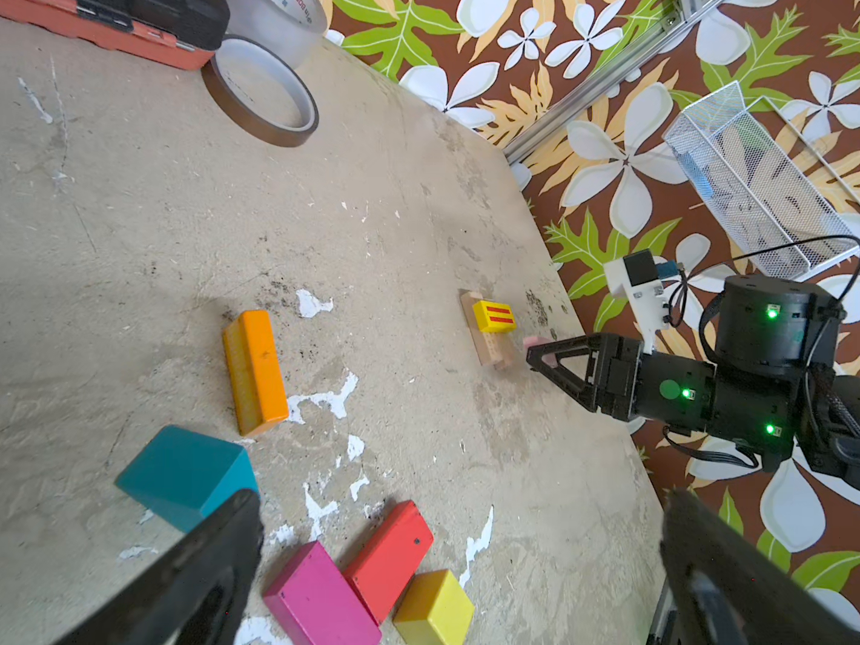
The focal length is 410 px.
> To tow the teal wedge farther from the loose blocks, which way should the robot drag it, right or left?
left
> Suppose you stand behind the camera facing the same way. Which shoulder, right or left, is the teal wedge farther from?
right
